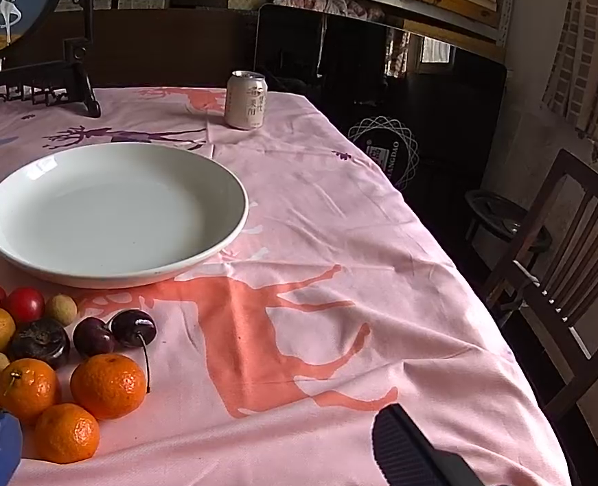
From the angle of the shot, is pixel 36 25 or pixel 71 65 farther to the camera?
pixel 71 65

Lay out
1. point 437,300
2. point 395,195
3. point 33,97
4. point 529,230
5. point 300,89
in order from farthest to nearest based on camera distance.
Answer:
point 300,89 > point 529,230 > point 33,97 > point 395,195 > point 437,300

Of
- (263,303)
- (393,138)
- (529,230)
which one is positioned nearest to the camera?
(263,303)

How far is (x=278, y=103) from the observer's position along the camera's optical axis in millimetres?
821

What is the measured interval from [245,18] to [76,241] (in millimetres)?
1152

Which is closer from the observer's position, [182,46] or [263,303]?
[263,303]

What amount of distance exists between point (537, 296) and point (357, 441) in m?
0.719

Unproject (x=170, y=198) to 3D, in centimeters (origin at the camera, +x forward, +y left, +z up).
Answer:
(43.1, 13.4, 4.9)

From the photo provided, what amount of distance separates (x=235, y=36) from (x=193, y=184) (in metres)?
1.009

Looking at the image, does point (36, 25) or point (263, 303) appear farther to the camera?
point (36, 25)

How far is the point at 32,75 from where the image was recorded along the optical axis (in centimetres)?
58.6

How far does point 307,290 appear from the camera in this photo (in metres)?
0.358

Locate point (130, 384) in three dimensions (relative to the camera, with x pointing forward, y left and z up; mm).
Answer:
(214, 93, -80)

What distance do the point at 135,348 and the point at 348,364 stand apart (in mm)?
154

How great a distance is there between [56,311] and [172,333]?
8.6cm

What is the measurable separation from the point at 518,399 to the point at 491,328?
0.290ft

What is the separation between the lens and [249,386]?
0.267 metres

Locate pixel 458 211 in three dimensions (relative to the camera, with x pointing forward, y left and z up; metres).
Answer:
(1.641, -0.659, 0.137)

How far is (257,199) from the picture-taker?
1.549 feet

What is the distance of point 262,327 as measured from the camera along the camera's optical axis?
31.2 cm

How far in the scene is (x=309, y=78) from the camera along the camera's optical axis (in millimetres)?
1326

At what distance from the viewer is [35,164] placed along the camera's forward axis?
396mm

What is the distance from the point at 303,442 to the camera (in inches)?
9.08
